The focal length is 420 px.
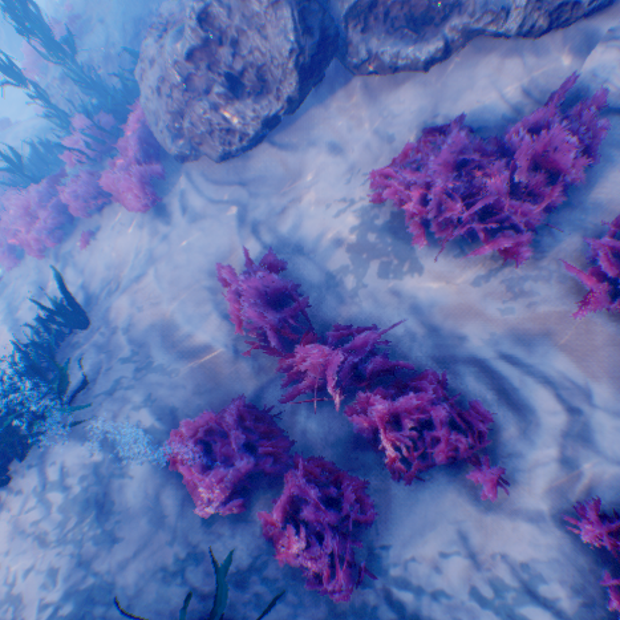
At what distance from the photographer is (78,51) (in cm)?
1387

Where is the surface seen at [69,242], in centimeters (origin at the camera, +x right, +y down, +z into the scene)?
(-528, -143, 987)

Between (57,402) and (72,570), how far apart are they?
211 centimetres

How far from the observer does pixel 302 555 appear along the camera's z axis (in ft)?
12.2

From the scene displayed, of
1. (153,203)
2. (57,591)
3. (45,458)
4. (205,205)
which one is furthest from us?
(153,203)

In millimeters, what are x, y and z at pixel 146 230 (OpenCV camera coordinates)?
(-2951, -1399, 8101)

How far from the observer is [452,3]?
5791 millimetres

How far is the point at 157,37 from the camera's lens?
8.36 metres

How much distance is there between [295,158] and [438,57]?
2490mm

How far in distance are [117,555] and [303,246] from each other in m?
4.45

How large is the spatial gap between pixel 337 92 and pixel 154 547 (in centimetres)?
686

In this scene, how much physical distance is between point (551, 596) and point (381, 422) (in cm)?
205

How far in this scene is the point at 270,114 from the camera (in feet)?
22.7

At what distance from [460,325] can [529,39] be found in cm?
359

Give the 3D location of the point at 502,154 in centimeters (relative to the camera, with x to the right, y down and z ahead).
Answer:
(225, -178, 506)

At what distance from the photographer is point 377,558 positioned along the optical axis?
3.79 meters

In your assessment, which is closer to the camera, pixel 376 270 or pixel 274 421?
pixel 274 421

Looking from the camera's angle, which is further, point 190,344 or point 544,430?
point 190,344

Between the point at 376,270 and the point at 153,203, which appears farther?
the point at 153,203

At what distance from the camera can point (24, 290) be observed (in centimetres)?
1010

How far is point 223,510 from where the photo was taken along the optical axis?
4.41 m

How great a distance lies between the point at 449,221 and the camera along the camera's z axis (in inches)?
196

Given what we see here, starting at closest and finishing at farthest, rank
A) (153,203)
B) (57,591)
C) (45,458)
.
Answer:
1. (57,591)
2. (45,458)
3. (153,203)
